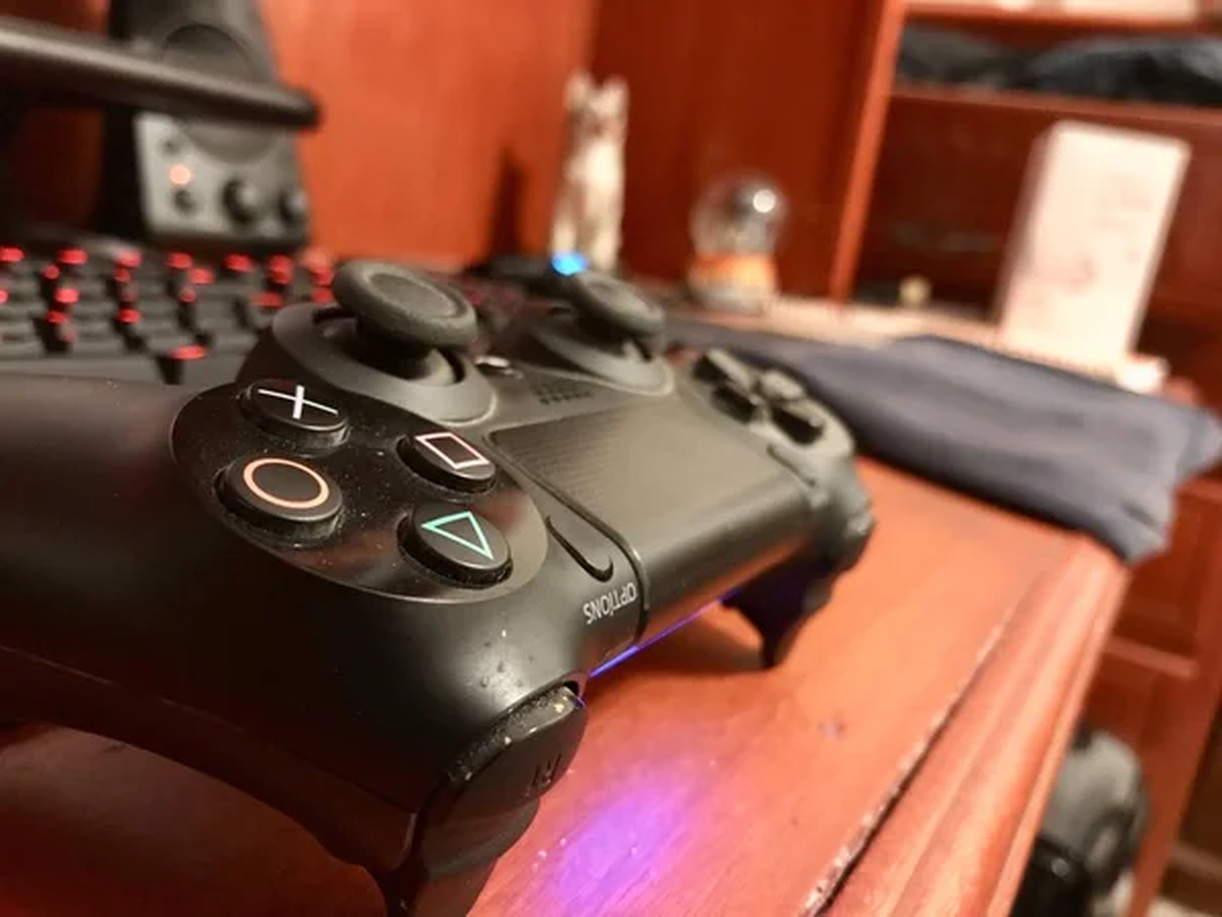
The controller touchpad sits 231 millimeters from the camera.
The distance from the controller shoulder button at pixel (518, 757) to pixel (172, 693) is 36 millimeters.
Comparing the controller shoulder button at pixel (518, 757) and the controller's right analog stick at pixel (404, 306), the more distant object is the controller's right analog stick.
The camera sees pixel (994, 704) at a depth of 266 millimeters.
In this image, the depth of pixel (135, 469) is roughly 191 millimeters.
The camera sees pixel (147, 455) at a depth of 192 millimeters.
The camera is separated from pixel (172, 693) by 183 millimeters.
